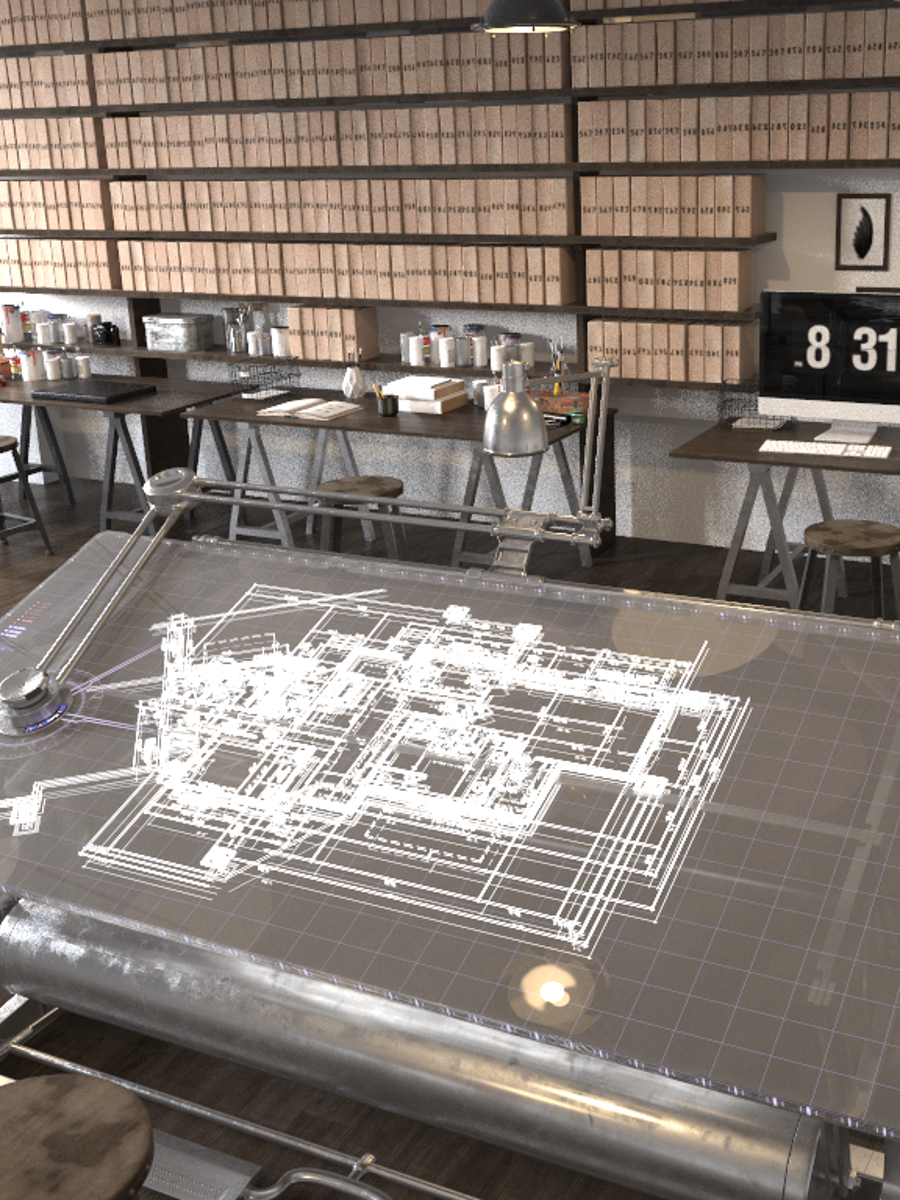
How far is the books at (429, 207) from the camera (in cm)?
571.2
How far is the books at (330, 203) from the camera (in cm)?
591.9
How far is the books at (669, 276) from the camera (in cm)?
536.5
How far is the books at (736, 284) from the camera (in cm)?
525.3
